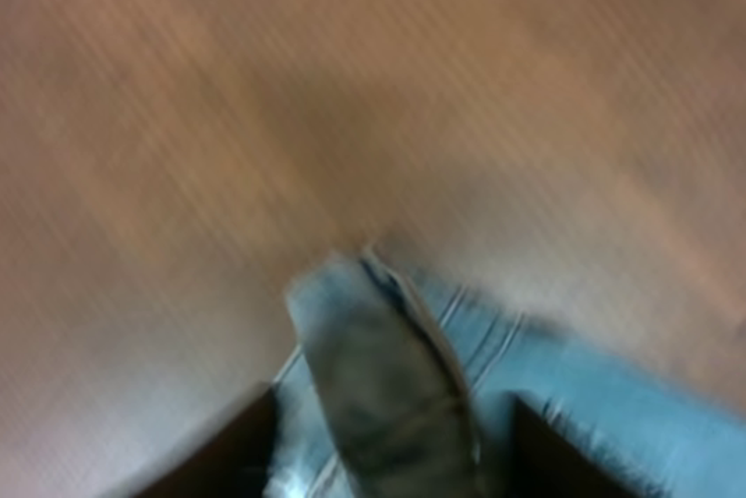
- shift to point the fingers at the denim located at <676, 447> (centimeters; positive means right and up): (12.2, -9.1)
